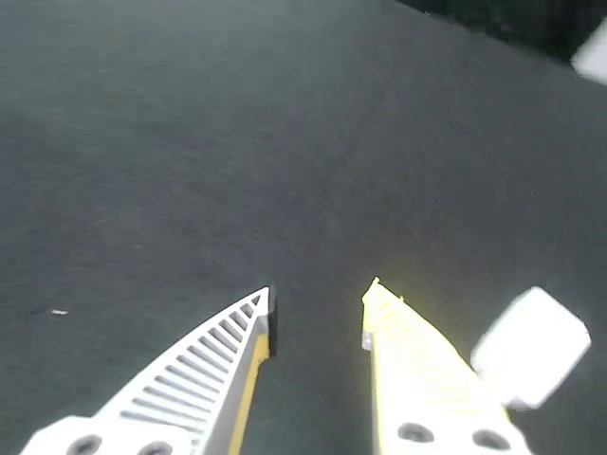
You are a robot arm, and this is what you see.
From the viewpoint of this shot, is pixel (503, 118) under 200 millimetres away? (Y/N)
N.
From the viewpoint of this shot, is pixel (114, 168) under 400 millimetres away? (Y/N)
Y.
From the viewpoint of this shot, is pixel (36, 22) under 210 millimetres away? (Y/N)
N.
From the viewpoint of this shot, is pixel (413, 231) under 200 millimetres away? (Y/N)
N.
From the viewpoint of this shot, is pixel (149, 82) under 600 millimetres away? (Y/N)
Y.
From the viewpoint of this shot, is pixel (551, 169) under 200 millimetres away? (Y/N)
N.
